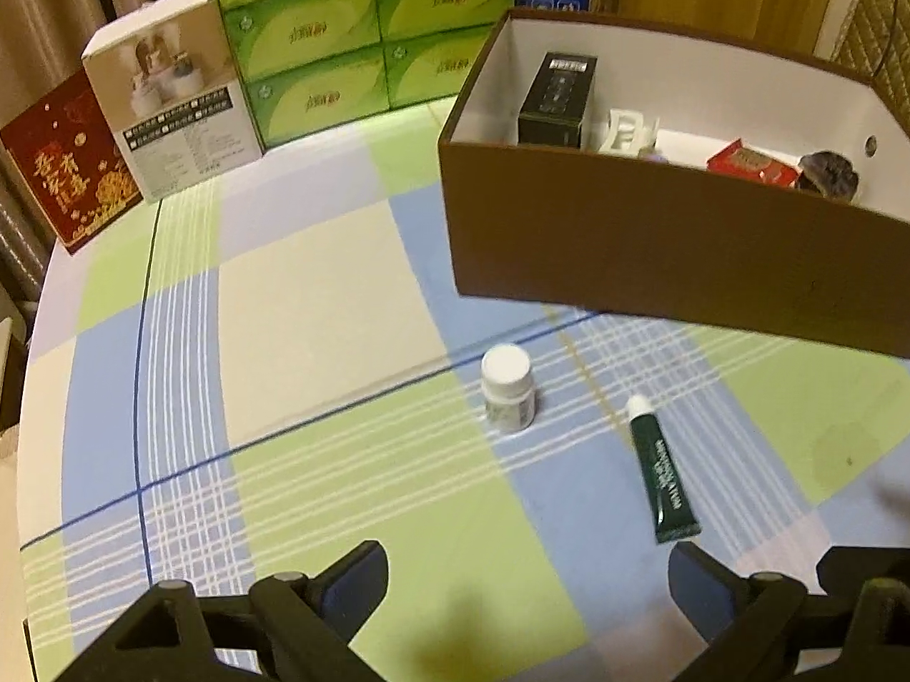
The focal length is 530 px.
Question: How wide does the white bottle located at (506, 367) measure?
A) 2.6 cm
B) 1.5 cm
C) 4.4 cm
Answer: A)

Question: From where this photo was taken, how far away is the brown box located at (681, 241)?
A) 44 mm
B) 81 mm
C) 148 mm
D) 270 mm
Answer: D)

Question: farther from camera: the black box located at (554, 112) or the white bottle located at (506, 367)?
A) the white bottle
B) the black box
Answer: B)

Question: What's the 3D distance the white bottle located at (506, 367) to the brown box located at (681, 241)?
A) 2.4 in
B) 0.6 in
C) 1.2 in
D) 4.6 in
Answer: D)

